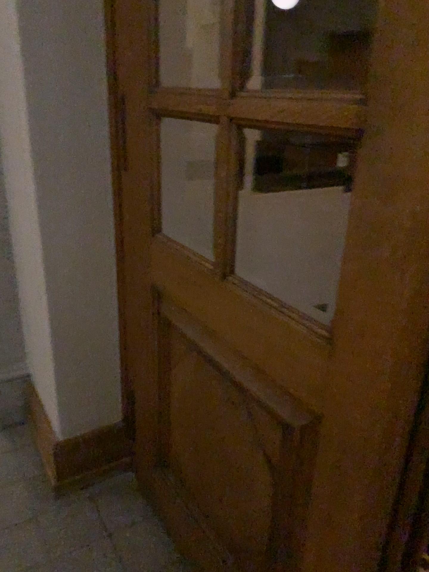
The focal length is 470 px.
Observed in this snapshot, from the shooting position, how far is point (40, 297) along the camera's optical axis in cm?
168

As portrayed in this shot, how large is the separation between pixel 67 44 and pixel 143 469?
56.8 inches

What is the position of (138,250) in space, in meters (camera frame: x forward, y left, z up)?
(1.47, 0.23, 0.09)

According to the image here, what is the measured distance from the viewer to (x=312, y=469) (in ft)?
2.91

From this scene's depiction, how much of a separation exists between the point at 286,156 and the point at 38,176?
1505mm

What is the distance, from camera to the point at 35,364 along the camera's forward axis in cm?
193

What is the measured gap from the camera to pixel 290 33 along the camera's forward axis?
2402 millimetres

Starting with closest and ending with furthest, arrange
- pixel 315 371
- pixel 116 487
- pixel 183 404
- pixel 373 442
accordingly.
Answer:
1. pixel 373 442
2. pixel 315 371
3. pixel 183 404
4. pixel 116 487

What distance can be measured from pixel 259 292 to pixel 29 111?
89 centimetres

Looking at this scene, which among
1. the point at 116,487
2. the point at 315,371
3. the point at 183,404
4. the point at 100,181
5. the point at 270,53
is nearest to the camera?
the point at 315,371

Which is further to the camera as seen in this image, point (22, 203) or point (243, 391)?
point (22, 203)

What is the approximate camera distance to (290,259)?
277cm

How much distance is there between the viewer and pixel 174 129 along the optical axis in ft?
5.31

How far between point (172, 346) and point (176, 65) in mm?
903

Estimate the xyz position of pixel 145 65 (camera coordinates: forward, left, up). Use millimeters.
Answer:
(1220, 177, 555)

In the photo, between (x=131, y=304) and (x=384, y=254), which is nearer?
(x=384, y=254)

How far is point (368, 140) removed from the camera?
26.2 inches

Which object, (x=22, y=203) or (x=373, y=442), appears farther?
(x=22, y=203)

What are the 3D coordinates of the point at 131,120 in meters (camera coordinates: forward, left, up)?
(1.33, 0.23, 0.45)

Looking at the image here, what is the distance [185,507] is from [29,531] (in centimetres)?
60

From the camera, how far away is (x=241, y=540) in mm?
1207

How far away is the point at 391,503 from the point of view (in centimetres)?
74

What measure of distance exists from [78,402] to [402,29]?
5.18 ft
